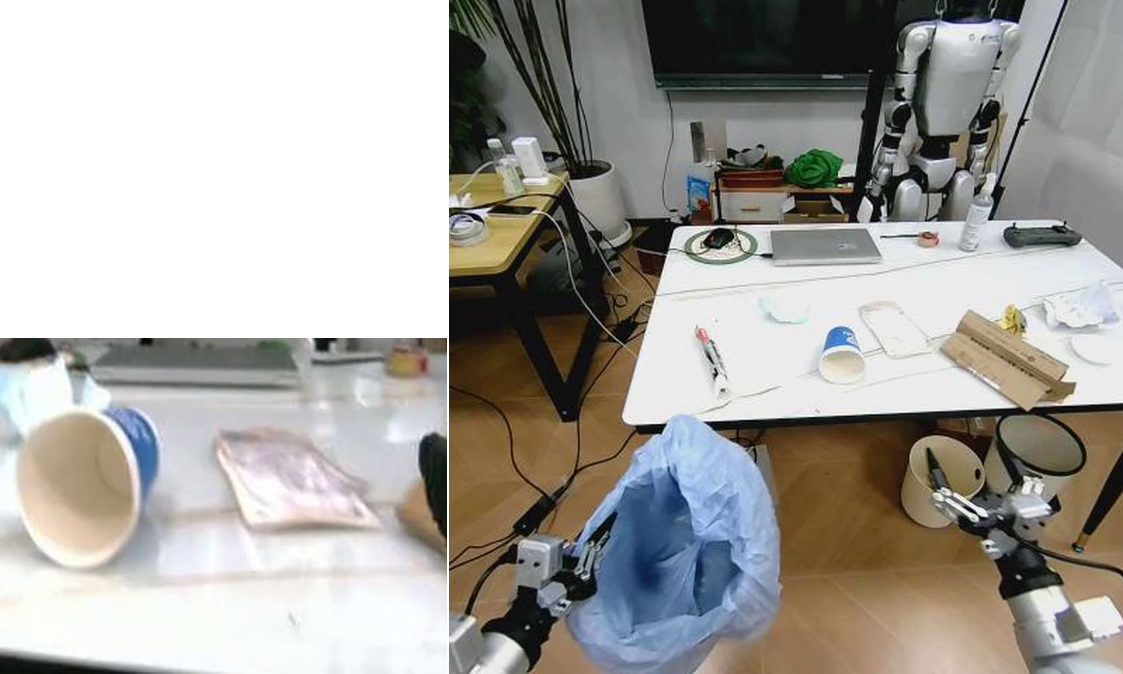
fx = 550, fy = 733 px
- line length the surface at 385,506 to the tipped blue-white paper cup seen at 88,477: 23.2 centimetres.
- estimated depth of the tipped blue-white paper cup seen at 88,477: 37.4 centimetres.
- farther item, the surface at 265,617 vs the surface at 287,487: The surface at 287,487.
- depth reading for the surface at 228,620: 32.8 centimetres.
